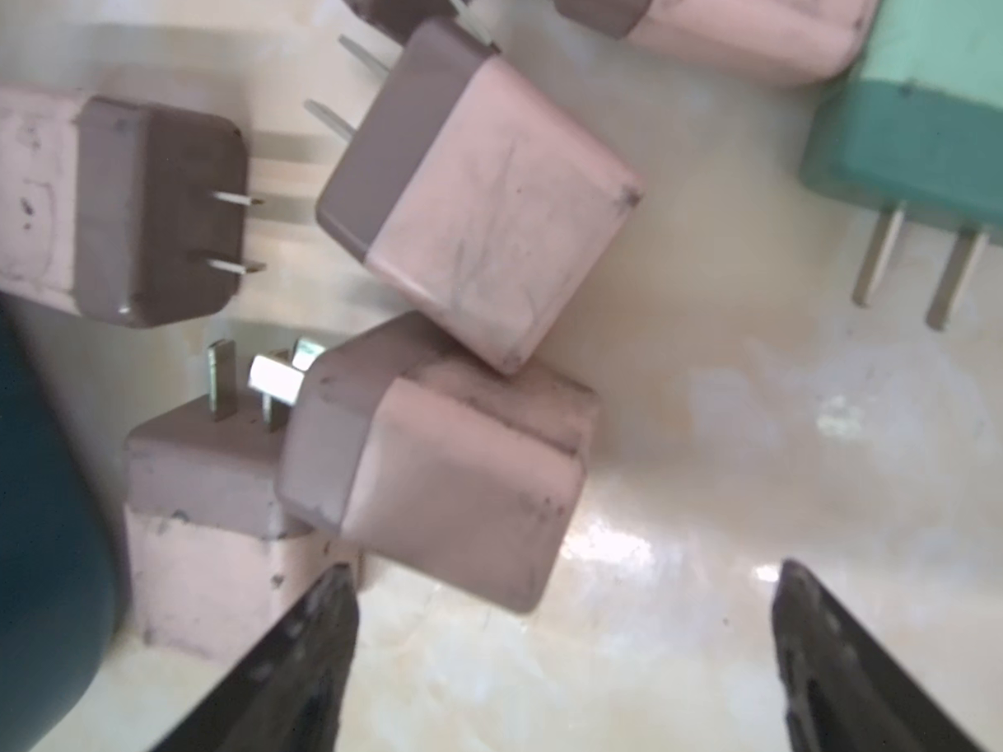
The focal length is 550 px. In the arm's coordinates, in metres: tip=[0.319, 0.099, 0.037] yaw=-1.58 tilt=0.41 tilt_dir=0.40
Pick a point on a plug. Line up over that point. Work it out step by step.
Plug: pixel (996, 126)
Spot straight below the gripper: (593, 536)
Error right in the image ≈ 0.059 m
Error up in the image ≈ 0.075 m
Image right, in the arm's axes = (cos(yaw), sin(yaw)) = (cos(-1.58), sin(-1.58)) = (-0.009, -1.000)
Image up, in the arm's axes = (-sin(yaw), cos(yaw)) = (1.000, -0.009)
Move = error right × image right + error up × image up = 0.059 × (-0.009, -1.000) + 0.075 × (1.000, -0.009) = (0.074, -0.060) m
New position = tip + move = (0.319, 0.099) + (0.074, -0.060) = (0.393, 0.039) m
Length of the move = √(0.074² + (-0.060)²) = 0.095 m
Already lined up (within 0.02 m)? 0.095 ≥ 0.02, so no
